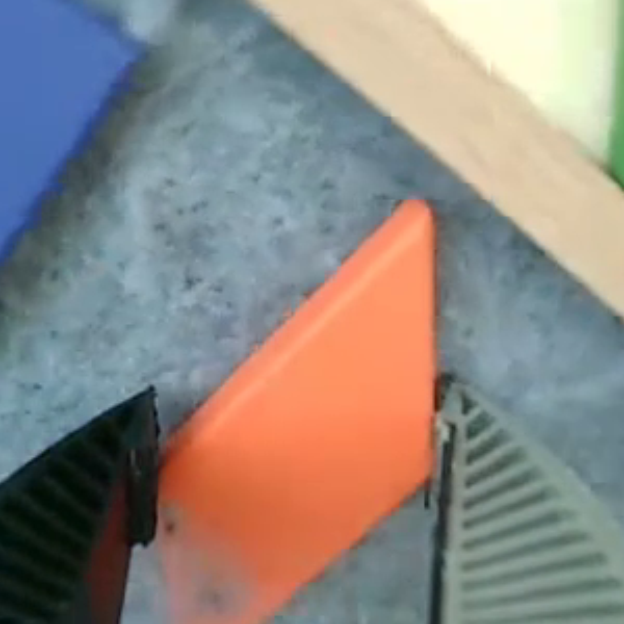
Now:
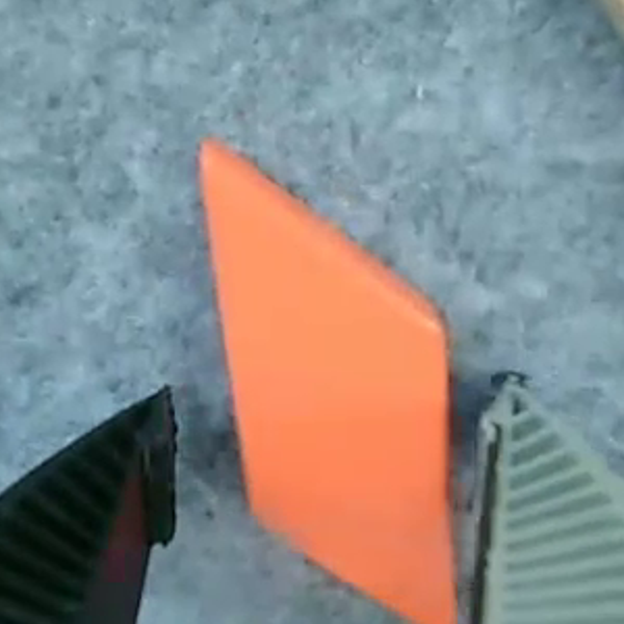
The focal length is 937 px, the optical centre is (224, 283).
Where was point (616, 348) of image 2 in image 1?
out of view
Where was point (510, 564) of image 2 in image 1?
on the gripper
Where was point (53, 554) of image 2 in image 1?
on the gripper
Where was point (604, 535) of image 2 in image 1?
on the gripper
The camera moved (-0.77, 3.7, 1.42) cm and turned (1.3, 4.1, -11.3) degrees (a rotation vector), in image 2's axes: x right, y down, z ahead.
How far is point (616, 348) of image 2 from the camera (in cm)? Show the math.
In image 1: out of view, so can't triangulate
Depth by eye ≈ 11.6 cm
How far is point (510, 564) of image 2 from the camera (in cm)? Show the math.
In image 1: it moves with the camera, so can't triangulate
Depth by eye ≈ 8.9 cm
